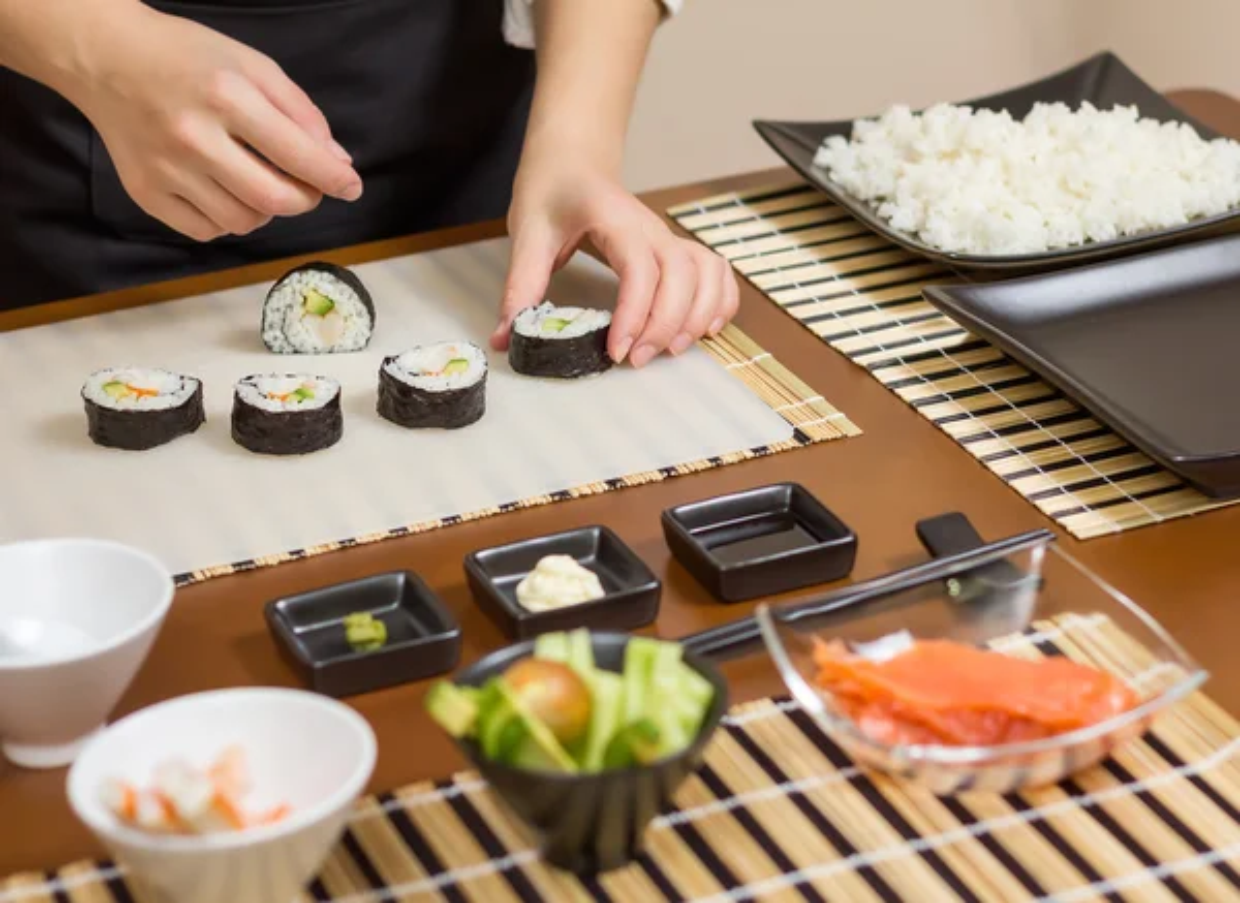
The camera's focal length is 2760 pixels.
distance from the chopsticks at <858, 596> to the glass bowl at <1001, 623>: 7 centimetres.
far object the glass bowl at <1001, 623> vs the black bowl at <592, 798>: The glass bowl.
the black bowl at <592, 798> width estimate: 9 centimetres.
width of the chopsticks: 1 centimetre.
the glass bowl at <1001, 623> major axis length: 17 centimetres.
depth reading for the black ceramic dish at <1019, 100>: 175 centimetres.
